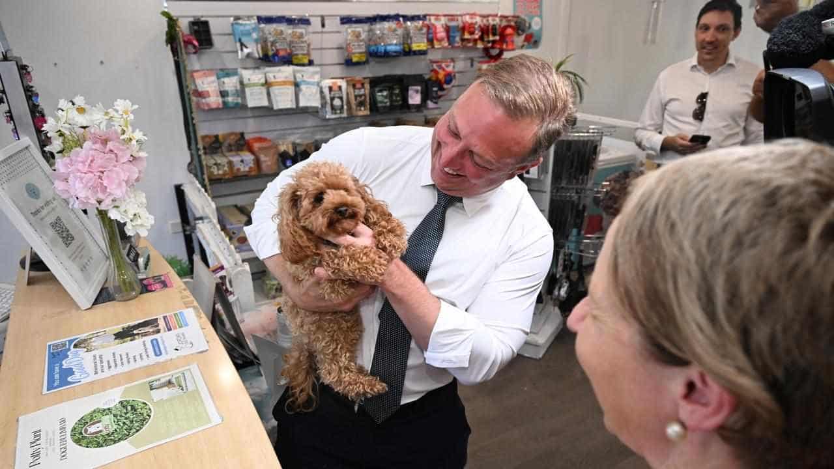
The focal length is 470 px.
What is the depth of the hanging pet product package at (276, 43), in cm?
285.7
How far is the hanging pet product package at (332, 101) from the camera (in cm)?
305.9
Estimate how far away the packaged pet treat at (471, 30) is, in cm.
346.9
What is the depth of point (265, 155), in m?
3.031
